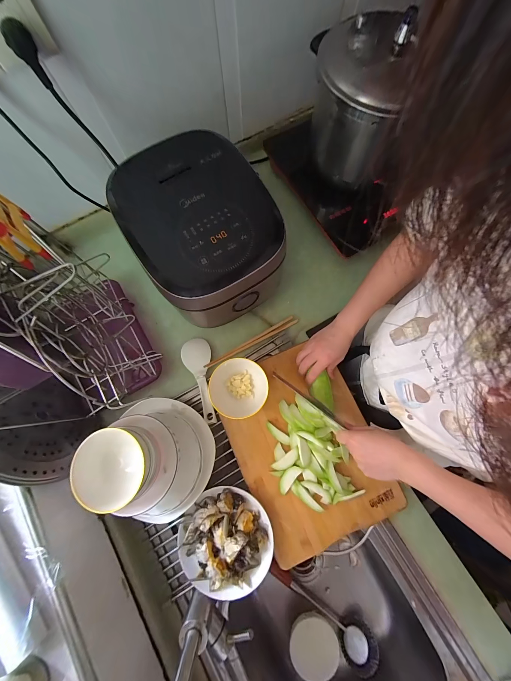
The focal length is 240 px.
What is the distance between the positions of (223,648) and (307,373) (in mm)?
471

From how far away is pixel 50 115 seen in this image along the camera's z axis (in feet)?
1.385

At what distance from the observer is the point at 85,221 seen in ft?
2.051

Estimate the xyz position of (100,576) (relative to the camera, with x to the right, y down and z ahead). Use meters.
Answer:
(-0.355, 0.542, 0.552)

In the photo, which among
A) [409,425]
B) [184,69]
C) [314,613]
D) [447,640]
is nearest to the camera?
[409,425]

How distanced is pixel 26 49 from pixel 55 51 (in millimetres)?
37

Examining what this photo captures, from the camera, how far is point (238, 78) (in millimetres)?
589

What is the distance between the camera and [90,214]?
2.021ft

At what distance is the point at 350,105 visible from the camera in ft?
1.420

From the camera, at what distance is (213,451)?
1.594 feet

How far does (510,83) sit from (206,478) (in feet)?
3.044

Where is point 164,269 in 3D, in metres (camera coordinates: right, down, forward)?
(-0.144, -0.113, 0.381)

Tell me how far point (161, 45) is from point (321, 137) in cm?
37.9

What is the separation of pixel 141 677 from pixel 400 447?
61.0 centimetres

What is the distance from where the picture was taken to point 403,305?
0.324 metres

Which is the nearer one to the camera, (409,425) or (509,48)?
(409,425)

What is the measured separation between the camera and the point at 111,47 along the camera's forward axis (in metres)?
0.491

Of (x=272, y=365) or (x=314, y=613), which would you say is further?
(x=314, y=613)

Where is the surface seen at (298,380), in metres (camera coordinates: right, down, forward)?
(0.094, 0.088, 0.524)

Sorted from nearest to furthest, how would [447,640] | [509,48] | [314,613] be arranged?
[509,48]
[447,640]
[314,613]

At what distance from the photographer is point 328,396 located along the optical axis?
476mm

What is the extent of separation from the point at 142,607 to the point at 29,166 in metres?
0.883

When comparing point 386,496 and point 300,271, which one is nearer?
point 386,496
